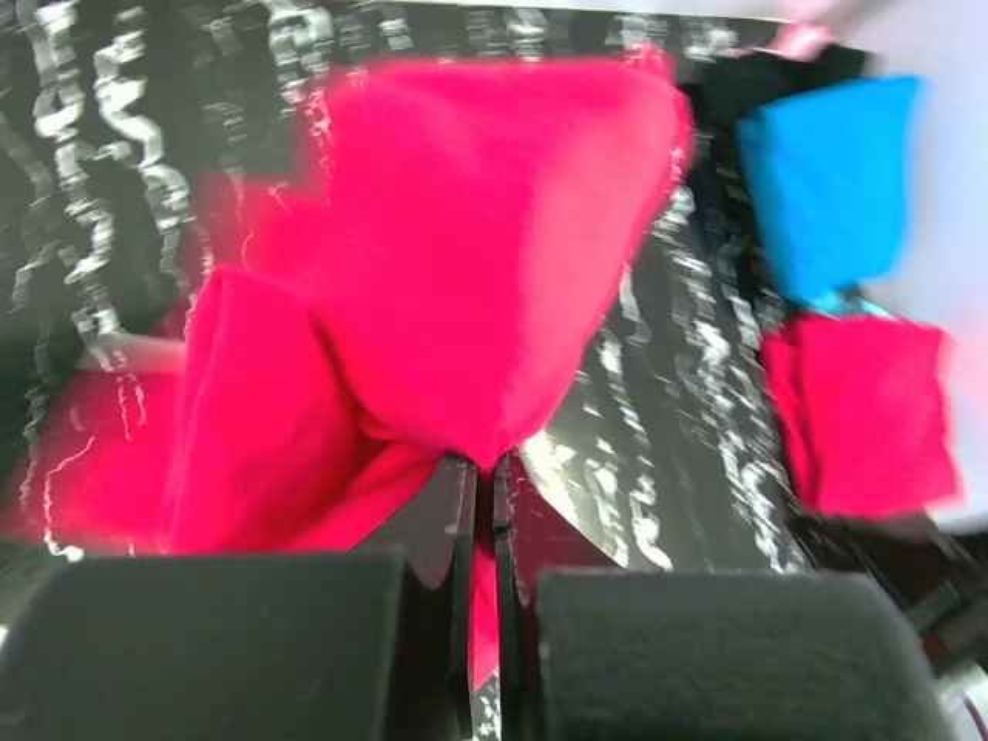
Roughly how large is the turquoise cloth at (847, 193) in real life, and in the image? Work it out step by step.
Actual span ≈ 20.5 cm
Edge pixels: (822, 88), (867, 277)
Span in the image = sqrt((867 - 822)^2 + (277 - 88)^2) = 194 px
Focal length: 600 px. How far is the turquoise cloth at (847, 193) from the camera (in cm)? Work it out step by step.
Depth = focal length * actual span / span in the image = 600 * 20.5 / 194 = 63.4 cm
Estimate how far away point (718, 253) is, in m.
0.627
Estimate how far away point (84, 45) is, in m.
0.413
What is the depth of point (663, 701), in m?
0.036
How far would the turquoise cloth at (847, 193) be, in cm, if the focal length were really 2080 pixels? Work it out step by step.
Depth = focal length * actual span / span in the image = 2080 * 20.5 / 194 = 219.8 cm
